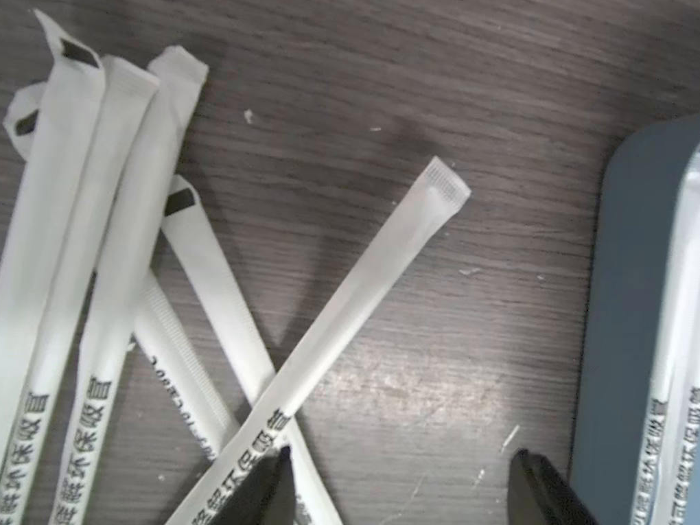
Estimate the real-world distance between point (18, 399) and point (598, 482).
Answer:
~18.1 cm
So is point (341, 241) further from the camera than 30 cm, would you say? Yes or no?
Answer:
no
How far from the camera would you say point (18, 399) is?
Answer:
~13.8 cm
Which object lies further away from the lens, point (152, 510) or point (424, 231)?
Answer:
point (152, 510)
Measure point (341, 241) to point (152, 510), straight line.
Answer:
~10.1 cm
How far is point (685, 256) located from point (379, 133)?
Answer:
~11.1 cm
